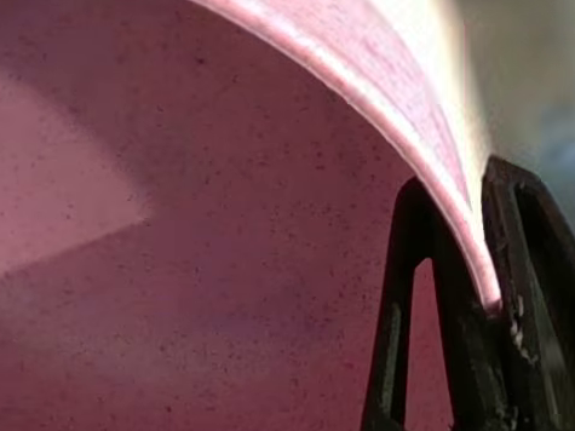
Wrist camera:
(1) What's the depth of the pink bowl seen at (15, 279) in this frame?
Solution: 187 millimeters.
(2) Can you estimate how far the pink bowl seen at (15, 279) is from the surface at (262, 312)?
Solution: 54 millimeters.
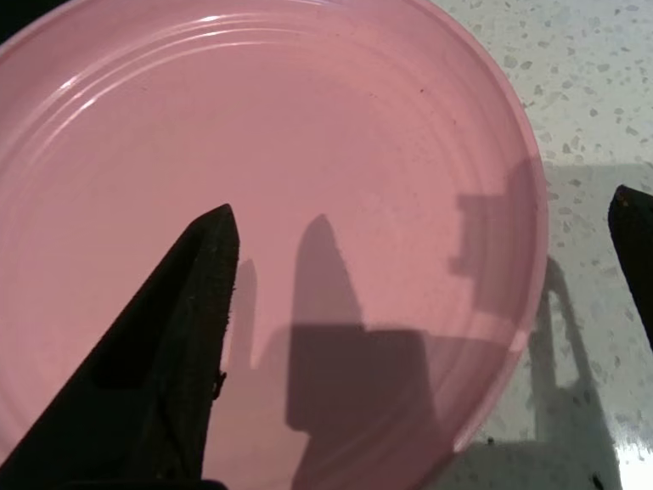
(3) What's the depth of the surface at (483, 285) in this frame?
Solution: 153 millimeters.
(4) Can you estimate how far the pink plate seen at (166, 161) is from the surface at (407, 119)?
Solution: 83 millimeters.
